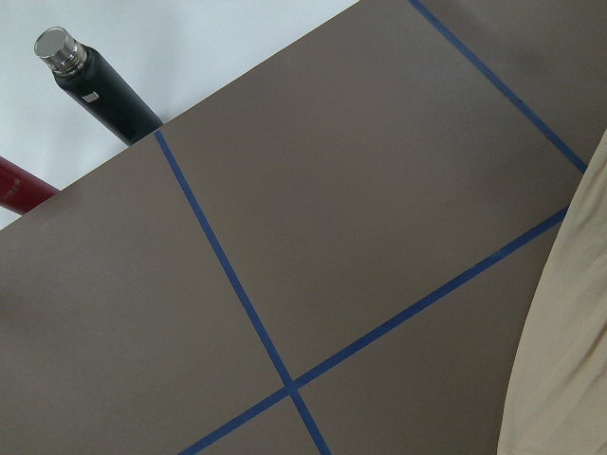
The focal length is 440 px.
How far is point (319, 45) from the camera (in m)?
0.62
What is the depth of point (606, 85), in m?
0.51
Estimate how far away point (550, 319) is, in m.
0.44
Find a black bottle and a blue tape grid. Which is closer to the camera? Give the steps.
Black bottle: at (82, 73), depth ≈ 58.3 cm
Blue tape grid: at (291, 386), depth ≈ 47.9 cm
Depths: 47.9 < 58.3
Answer: blue tape grid
